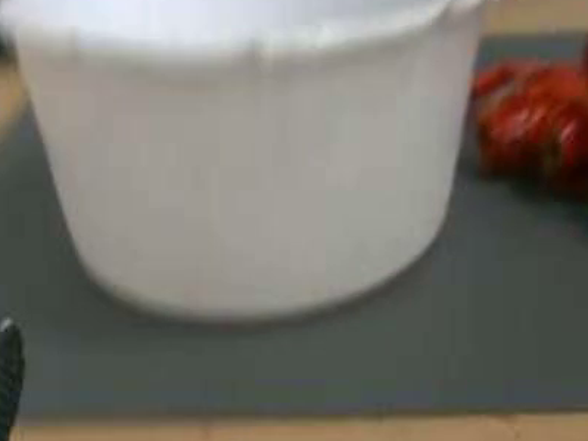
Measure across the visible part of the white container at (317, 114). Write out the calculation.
True span ≈ 17.3 cm
Edge pixels: (43, 135), (466, 104)
Apparent span = sqrt((466 - 43)^2 + (135 - 104)^2) = 424 px
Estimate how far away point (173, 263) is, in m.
0.278
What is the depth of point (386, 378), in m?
0.247
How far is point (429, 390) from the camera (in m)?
0.242
